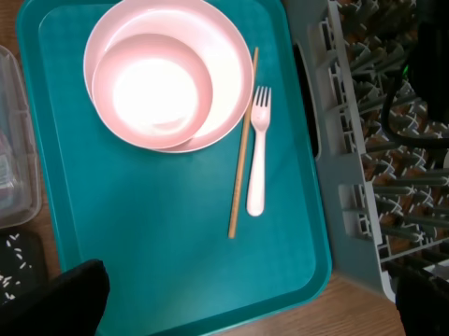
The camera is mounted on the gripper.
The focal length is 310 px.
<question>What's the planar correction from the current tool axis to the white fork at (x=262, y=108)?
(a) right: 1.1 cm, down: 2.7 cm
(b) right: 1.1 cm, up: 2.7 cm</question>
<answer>a</answer>
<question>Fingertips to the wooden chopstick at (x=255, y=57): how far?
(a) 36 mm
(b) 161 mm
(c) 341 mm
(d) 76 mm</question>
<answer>c</answer>
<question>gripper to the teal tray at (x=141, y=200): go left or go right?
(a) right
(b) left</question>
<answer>b</answer>
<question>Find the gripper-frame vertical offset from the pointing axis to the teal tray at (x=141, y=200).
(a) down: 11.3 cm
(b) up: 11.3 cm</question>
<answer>a</answer>
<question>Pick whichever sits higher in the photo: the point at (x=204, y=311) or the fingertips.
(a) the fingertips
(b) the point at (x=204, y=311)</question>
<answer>a</answer>
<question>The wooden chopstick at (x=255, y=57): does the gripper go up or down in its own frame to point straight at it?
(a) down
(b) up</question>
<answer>b</answer>
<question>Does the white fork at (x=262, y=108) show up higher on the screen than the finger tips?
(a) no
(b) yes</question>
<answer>b</answer>
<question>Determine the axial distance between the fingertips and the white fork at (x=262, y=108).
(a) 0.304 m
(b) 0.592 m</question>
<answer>a</answer>
